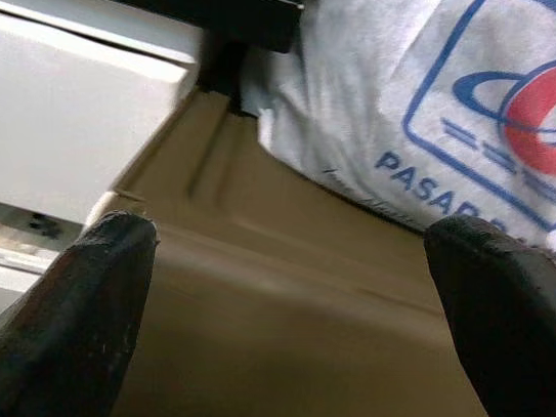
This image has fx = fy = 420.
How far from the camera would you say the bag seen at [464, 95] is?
The scene depth at the bag seen at [464, 95] is 23.3 cm.
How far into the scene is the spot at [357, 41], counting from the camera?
From the viewpoint of this photo, the spot at [357, 41] is 25.4 cm away.
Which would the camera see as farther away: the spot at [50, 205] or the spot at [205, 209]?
Of the spot at [50, 205] and the spot at [205, 209], the camera is farther from the spot at [50, 205].
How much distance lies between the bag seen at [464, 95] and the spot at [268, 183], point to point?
distance from the bag seen at [464, 95] to the spot at [268, 183] is roughly 12.0 cm
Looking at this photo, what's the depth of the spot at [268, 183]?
The camera sees the spot at [268, 183] at a depth of 25.5 cm.
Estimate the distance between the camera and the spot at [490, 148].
The distance between the lens and the spot at [490, 148] is 24.0 cm.
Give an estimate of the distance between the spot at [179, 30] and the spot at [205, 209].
The Euclidean distance from the spot at [179, 30] to the spot at [205, 209] measures 13.9 cm.
